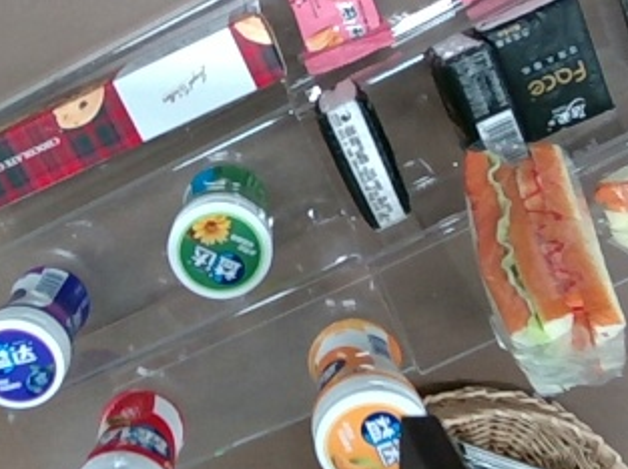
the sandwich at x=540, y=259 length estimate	99 millimeters
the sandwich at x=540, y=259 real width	53 millimeters
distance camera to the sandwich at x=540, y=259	341 millimeters
